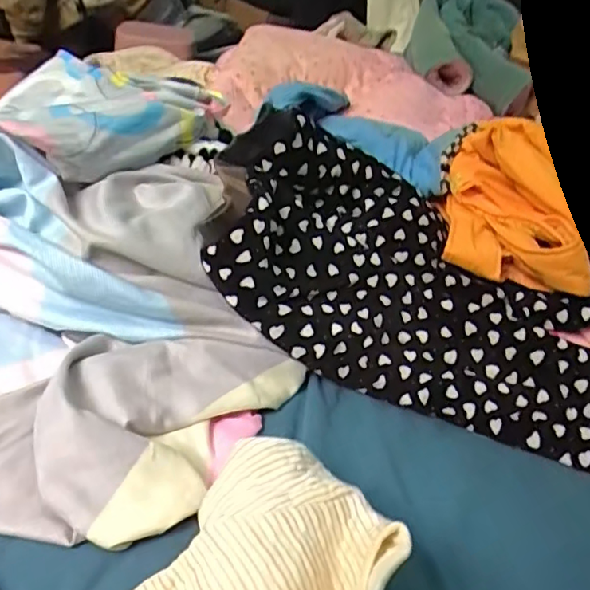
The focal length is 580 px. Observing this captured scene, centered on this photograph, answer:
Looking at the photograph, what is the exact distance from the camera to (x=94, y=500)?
1.227ft

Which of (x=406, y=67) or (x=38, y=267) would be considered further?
(x=406, y=67)

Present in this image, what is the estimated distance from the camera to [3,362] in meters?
0.482

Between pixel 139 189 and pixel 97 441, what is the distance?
0.882 feet

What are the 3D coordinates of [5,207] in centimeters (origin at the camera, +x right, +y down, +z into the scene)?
(-27.0, -8.1, 54.3)

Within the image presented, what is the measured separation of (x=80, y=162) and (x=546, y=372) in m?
0.478

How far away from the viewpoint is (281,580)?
317 mm

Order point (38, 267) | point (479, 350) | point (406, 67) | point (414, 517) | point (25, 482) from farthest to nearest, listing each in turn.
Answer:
point (406, 67), point (479, 350), point (38, 267), point (414, 517), point (25, 482)

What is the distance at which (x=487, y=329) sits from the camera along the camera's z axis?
576 millimetres

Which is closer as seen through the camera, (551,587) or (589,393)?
(551,587)

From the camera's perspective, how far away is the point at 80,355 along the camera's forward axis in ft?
1.527

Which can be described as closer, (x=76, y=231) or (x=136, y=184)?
(x=76, y=231)

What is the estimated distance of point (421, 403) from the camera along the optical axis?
1.738ft

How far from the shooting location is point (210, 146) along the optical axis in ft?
2.201

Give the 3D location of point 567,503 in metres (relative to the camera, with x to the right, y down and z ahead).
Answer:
(0.220, 0.168, 0.470)

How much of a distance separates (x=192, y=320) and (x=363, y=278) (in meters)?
0.179

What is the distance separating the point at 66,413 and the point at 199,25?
7.665 feet

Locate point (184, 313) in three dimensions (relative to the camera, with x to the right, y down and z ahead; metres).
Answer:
(-0.098, 0.017, 0.518)

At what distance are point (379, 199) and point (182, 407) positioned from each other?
0.321 meters

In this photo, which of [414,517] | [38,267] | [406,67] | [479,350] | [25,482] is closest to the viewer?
[25,482]

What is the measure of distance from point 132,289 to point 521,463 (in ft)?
1.209

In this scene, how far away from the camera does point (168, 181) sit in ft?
1.929

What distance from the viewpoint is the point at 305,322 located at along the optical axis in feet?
1.742
